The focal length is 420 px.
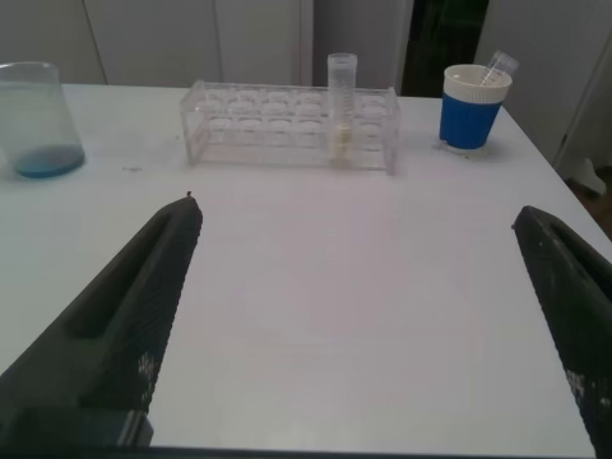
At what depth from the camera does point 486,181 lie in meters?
0.46

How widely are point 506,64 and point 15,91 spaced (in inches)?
20.58

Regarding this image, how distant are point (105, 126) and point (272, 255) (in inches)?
13.81

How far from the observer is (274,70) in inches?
45.71

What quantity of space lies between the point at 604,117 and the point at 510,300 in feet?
5.43

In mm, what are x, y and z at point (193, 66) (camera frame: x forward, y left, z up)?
(1387, 372, 538)

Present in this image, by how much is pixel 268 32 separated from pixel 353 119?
0.79m

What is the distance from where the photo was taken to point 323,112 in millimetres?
479

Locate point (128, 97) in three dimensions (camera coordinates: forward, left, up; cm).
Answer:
(64.7, 27.3, 20.3)

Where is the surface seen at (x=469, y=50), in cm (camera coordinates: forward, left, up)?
(244.4, -98.7, 107.7)

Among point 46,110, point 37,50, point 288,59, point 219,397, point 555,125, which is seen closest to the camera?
point 219,397

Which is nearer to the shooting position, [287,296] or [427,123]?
[287,296]

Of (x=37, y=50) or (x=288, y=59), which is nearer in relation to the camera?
(x=288, y=59)

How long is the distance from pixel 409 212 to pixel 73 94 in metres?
0.56

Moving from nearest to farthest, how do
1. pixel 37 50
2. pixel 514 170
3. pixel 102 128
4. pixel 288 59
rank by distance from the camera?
pixel 514 170 < pixel 102 128 < pixel 288 59 < pixel 37 50

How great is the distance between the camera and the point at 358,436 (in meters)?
0.24

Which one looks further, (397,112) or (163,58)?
(163,58)

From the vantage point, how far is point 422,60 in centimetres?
272.6

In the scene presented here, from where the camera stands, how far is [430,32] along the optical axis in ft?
8.55

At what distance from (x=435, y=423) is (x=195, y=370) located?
0.524ft

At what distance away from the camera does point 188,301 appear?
32.8cm

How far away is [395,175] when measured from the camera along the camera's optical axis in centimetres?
47.3

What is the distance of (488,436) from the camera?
0.800ft
